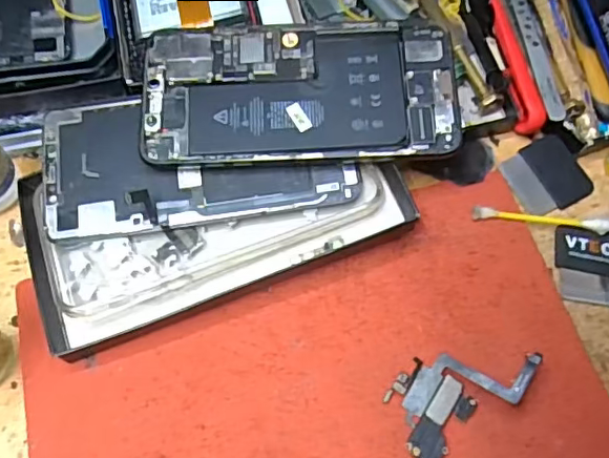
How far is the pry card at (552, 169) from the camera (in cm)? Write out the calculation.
Edge pixels: (528, 143), (568, 207)
Real span across the view: about 4.0 cm
Span in pixels = sqrt((568 - 528)^2 + (207 - 143)^2) = 75 px
Focal length: about 580 px
Depth = focal length * real span / span in pixels = 580 * 4.0 / 75 = 30.9 cm
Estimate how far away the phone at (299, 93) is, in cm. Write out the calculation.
Edge pixels: (141, 97), (455, 89)
Real span across the view: about 15.6 cm
Span in pixels = sqrt((455 - 141)^2 + (97 - 89)^2) = 314 px
Depth = focal length * real span / span in pixels = 580 * 15.6 / 314 = 28.8 cm
